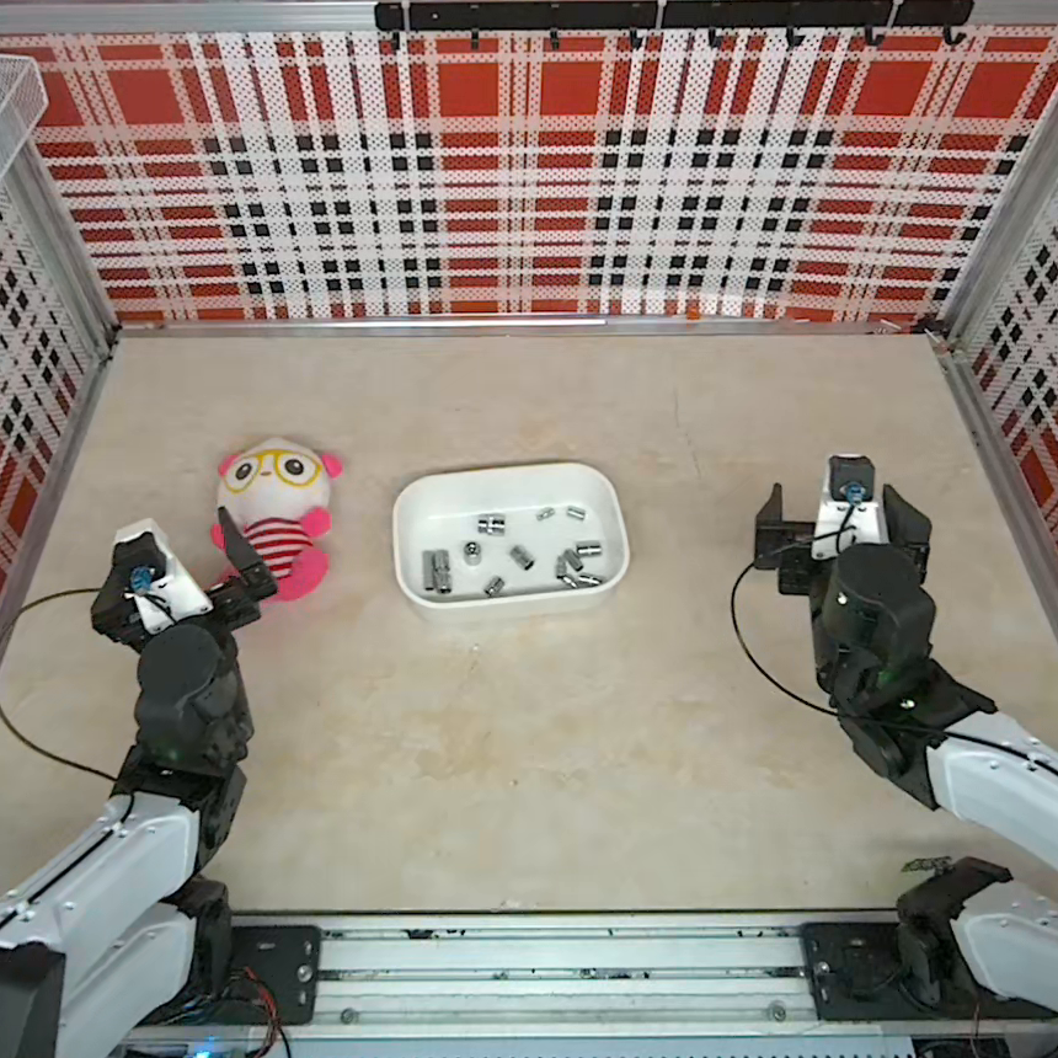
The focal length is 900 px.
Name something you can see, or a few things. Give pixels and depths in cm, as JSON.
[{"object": "white plastic storage box", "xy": [466, 534], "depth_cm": 102.8}]
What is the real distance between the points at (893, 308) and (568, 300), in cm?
45.2
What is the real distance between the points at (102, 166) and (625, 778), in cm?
90.6
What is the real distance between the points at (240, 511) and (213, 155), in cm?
43.0
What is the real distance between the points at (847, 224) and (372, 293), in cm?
64.3
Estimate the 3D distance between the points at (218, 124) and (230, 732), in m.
0.690
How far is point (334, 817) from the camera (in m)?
0.835
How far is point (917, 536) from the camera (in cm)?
75.3
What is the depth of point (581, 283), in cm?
126.4
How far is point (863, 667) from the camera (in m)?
0.641
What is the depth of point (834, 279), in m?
1.236
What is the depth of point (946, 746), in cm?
58.9
